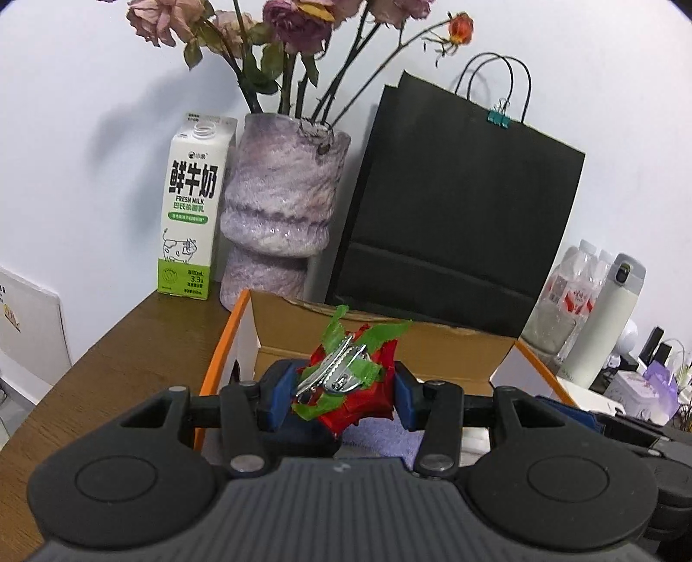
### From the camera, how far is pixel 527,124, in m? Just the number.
0.385

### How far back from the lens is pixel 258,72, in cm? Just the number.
26.9

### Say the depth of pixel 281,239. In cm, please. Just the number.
33.2

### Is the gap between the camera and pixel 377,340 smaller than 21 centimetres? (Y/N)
Y

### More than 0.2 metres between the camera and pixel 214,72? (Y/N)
Y

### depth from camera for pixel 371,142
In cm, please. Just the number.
32.9

